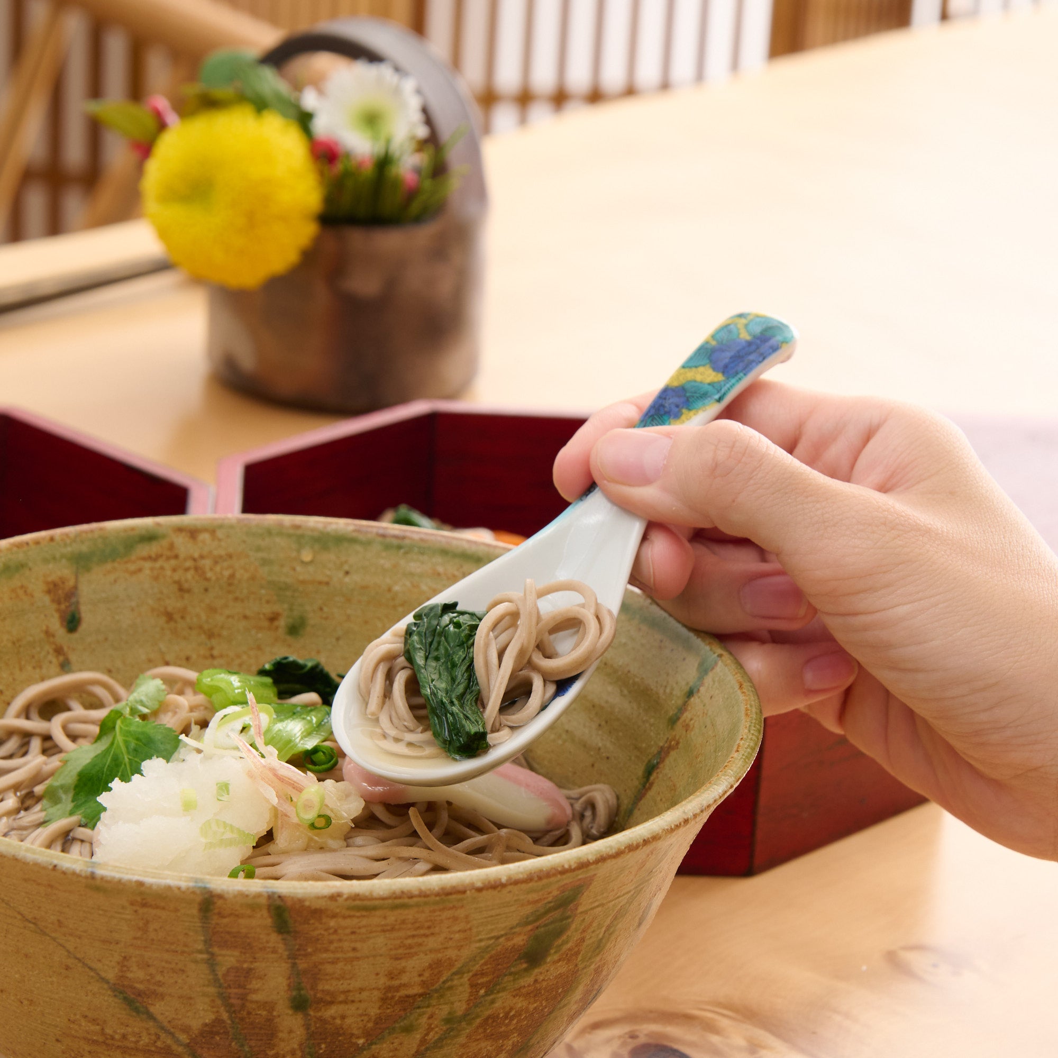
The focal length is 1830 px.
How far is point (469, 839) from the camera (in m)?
0.409
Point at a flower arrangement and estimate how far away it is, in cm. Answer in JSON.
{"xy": [278, 161], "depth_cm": 60.1}
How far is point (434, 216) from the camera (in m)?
0.655
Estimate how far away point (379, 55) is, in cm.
65.0
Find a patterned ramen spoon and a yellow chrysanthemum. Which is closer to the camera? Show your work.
Patterned ramen spoon: pixel (572, 553), depth ≈ 44.1 cm
Yellow chrysanthemum: pixel (233, 193), depth ≈ 60.1 cm
Depths: 44.1 < 60.1
Answer: patterned ramen spoon
